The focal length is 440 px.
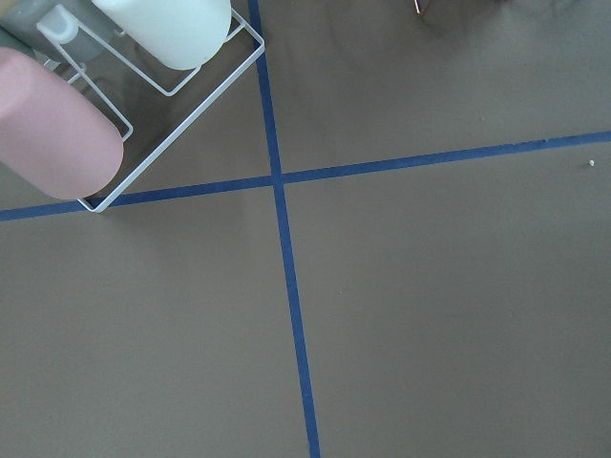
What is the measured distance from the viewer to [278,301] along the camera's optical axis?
41.9cm

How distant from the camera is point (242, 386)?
415 millimetres

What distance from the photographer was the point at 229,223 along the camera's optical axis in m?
0.419

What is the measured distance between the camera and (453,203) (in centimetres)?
42.9

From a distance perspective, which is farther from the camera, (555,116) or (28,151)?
(555,116)

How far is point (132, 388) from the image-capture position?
0.411m

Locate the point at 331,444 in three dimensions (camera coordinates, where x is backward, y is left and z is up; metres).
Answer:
(-0.416, -0.024, -0.199)

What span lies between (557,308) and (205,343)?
33.8 cm

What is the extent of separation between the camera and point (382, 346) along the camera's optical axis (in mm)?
421

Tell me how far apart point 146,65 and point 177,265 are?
192 millimetres

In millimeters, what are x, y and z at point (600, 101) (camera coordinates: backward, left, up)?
(-437, -291, 129)

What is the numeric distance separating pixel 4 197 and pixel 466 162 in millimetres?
438

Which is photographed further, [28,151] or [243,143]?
[243,143]

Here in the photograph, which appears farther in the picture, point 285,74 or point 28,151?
point 285,74

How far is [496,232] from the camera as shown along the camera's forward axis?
0.429 meters

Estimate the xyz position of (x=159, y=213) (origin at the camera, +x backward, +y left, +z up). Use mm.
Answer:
(-417, 137, 17)

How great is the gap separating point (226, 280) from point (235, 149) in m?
0.124

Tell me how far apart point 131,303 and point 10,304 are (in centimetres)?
11.1

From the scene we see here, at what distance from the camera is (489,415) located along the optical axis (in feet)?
1.387

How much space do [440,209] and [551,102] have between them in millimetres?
154

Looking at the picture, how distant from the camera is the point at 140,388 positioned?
411 mm
